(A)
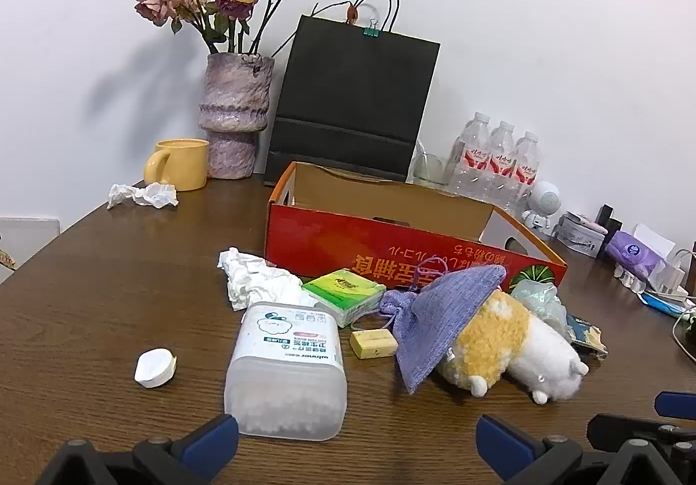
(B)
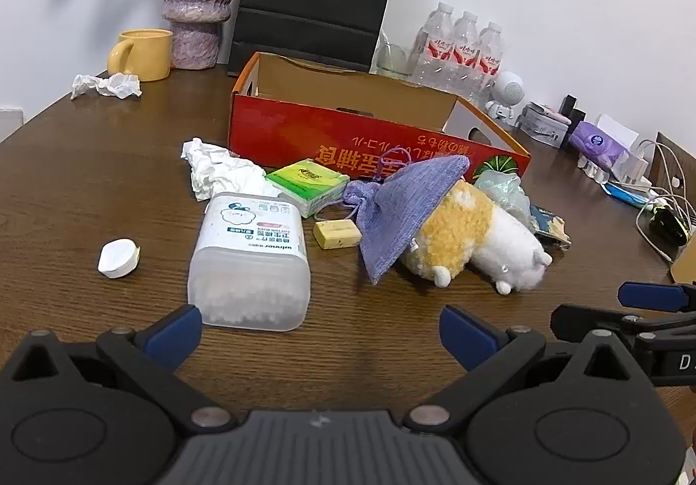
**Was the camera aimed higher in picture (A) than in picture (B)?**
Yes

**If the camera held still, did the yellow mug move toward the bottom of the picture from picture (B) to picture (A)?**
Yes

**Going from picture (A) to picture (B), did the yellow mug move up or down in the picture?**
Up

